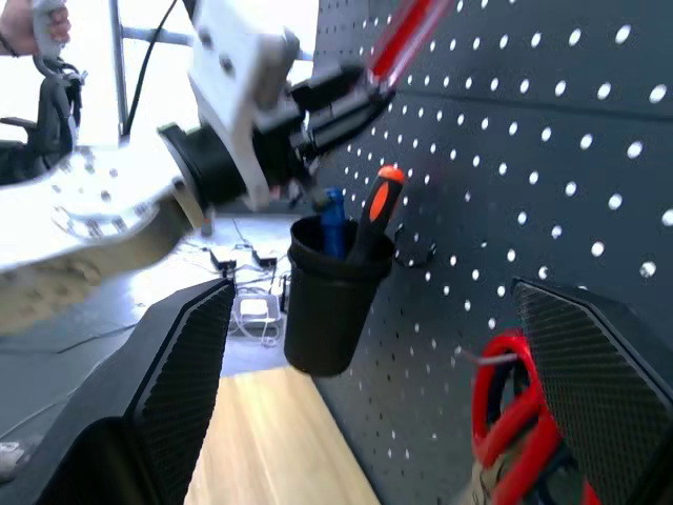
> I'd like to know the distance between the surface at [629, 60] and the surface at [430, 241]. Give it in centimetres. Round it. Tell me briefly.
The 3D distance between the surface at [629, 60] and the surface at [430, 241] comes to 16 centimetres.
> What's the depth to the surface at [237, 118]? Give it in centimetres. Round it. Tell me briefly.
In this image, the depth of the surface at [237, 118] is roughly 18 centimetres.
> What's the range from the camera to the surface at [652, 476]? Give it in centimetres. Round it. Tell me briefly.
The surface at [652, 476] sits 6 centimetres from the camera.
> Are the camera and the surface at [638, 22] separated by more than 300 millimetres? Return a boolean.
false
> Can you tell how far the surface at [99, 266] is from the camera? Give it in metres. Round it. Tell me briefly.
The camera is separated from the surface at [99, 266] by 0.20 metres.
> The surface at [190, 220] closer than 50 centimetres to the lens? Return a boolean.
true
